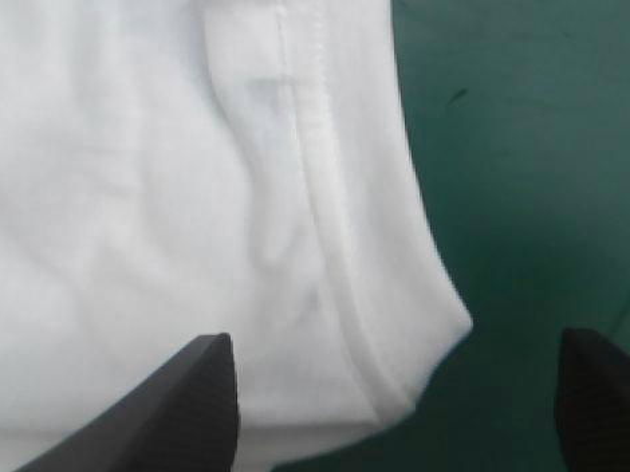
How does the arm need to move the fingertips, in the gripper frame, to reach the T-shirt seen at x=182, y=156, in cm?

4.6cm to the left, 3.1cm up and 4.0cm forward

